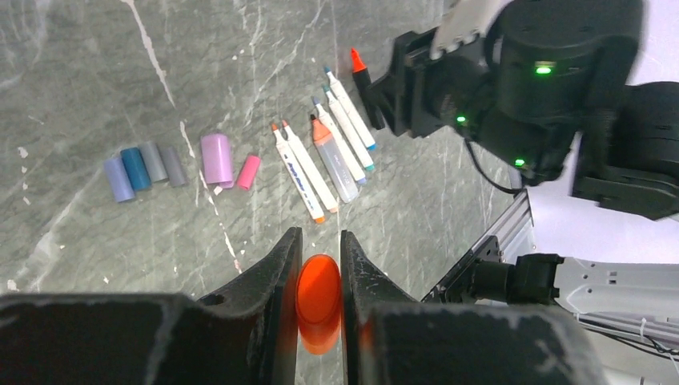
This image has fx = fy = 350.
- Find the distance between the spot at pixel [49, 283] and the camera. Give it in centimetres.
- approx. 22.3 centimetres
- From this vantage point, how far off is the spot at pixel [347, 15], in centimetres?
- approx. 41.0 centimetres
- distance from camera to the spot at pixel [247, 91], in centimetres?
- approx. 32.1 centimetres
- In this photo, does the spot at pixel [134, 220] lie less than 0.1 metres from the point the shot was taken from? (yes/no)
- no
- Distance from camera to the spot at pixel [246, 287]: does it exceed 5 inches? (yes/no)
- no
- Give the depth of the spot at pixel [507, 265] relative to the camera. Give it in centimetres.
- approx. 55.1 centimetres
